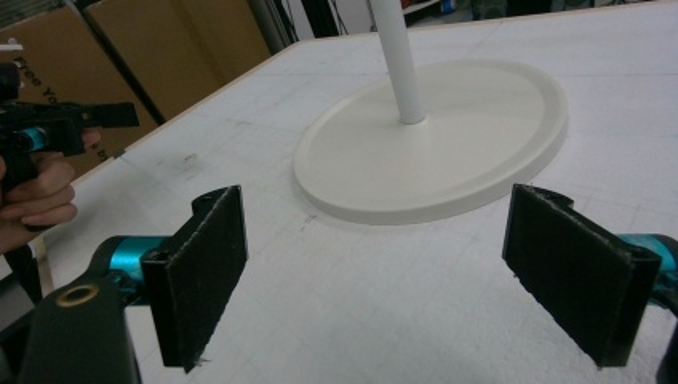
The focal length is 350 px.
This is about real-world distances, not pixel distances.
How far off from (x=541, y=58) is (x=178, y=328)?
1.144ft

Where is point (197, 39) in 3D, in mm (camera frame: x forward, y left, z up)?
(1813, 740, 799)

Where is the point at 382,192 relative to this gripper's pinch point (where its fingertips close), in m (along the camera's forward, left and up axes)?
(0.106, -0.019, 0.006)

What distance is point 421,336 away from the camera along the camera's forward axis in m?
0.15

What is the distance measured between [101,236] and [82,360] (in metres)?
0.35

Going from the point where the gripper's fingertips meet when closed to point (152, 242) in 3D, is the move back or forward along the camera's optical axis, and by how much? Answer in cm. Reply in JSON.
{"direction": "back", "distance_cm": 3.6}

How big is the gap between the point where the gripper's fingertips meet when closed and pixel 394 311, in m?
0.08

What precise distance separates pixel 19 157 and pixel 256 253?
0.782 feet

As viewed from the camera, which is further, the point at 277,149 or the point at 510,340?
the point at 277,149

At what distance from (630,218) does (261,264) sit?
0.656 ft

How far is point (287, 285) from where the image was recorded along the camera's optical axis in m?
0.20

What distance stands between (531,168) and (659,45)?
172 millimetres

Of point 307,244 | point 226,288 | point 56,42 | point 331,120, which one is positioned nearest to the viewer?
point 226,288

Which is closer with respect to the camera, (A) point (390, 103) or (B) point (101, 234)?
(A) point (390, 103)

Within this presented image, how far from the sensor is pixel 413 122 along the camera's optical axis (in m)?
0.27

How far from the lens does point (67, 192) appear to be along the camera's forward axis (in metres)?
0.33

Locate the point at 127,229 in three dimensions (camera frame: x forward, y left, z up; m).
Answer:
(0.330, 0.202, -0.036)

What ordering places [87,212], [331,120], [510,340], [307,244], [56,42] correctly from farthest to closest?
[56,42]
[87,212]
[331,120]
[307,244]
[510,340]

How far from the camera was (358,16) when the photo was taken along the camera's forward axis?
250.4cm

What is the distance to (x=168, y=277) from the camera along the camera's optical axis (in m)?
0.06

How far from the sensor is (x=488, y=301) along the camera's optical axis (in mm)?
154

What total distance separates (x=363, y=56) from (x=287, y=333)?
1.309 feet

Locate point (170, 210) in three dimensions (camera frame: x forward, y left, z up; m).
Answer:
(0.329, 0.160, -0.018)

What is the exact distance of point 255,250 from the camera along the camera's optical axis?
0.24 m

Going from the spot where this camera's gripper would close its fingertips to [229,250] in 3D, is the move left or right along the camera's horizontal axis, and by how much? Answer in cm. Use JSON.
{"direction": "left", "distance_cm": 3.8}

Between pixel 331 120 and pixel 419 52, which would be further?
pixel 419 52

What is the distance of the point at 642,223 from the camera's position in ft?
0.51
